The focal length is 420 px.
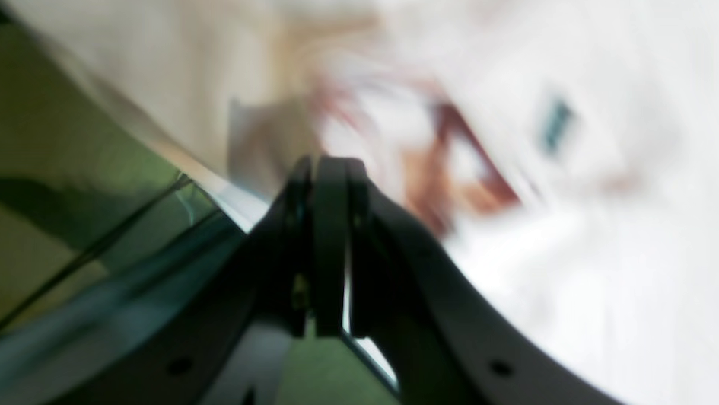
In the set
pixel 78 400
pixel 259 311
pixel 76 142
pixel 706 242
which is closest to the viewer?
pixel 78 400

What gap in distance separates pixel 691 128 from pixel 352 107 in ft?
0.43

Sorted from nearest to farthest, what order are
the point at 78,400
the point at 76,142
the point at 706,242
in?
1. the point at 78,400
2. the point at 706,242
3. the point at 76,142

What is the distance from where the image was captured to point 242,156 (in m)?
0.20

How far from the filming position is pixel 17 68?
91.7 centimetres

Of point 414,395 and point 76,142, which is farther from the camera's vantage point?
point 76,142

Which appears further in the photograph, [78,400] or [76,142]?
[76,142]

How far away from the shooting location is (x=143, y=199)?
3.198ft

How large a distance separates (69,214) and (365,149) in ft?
3.65

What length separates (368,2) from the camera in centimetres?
17.0

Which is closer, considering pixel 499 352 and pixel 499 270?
pixel 499 352

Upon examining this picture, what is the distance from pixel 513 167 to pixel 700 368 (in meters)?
0.13

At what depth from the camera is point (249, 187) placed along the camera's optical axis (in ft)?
0.67

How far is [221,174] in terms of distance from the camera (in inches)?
8.01

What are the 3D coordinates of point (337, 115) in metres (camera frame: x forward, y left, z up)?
(0.186, 0.010, 0.038)

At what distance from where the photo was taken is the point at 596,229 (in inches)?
7.12

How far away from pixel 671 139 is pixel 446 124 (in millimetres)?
85

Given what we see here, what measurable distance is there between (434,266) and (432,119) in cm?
11.1

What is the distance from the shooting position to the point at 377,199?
0.331ft

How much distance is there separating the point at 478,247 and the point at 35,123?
3.739 feet

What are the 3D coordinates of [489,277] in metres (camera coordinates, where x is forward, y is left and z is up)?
(0.194, -0.060, -0.035)

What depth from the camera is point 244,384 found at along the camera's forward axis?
2.63 inches

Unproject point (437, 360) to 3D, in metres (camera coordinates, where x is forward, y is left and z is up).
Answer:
(0.065, -0.012, -0.025)
